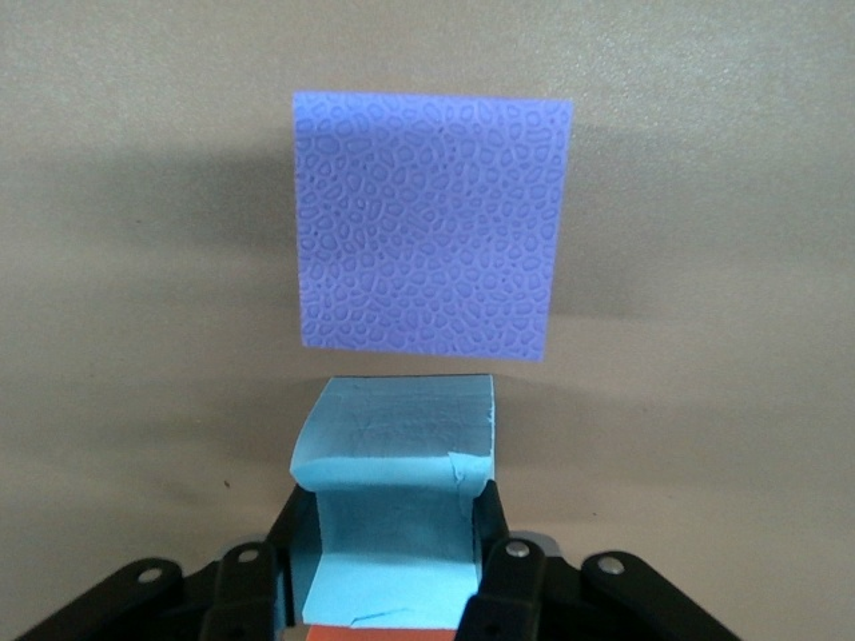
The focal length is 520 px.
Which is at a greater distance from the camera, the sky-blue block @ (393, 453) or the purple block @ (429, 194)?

the purple block

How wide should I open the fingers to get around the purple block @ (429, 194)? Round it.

about 4 in

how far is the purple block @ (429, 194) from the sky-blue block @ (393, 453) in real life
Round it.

about 3 in

